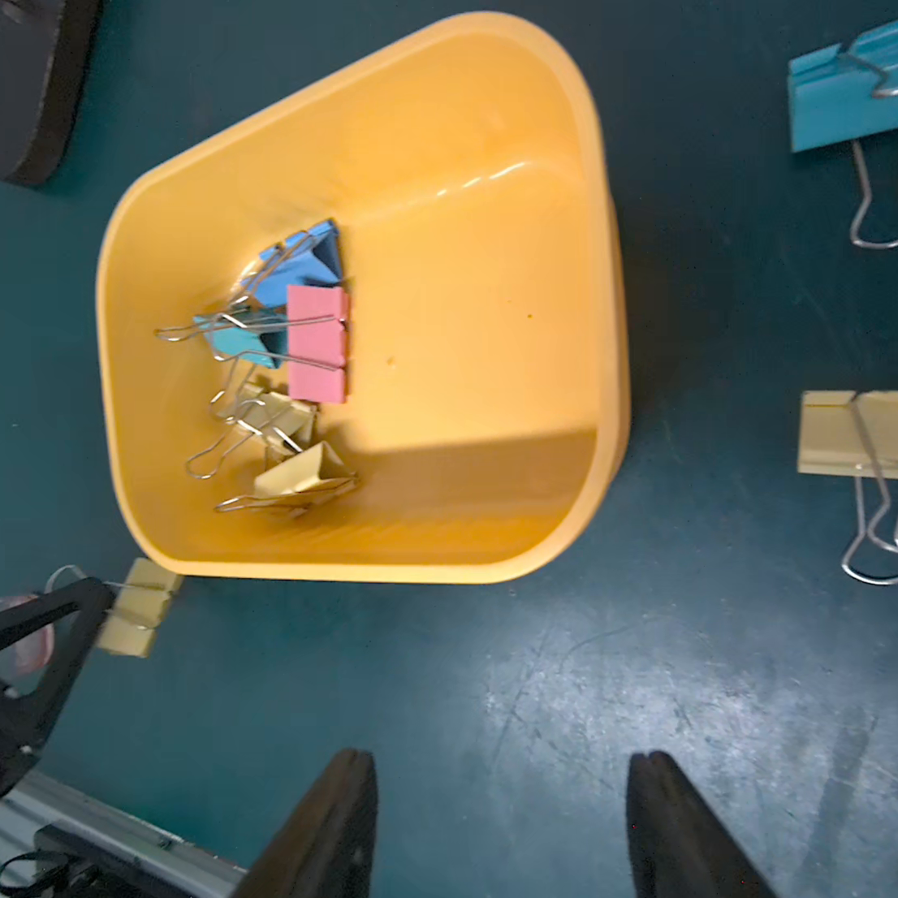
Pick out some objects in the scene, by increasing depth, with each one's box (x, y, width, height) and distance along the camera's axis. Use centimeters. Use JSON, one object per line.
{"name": "yellow plastic bin", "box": [97, 13, 531, 570], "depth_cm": 23.6}
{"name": "blue binder clip", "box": [248, 220, 94, 89], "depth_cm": 25.7}
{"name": "pink binder clip", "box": [287, 286, 61, 117], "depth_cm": 26.6}
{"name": "teal binder clip", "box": [206, 326, 77, 43], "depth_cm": 27.8}

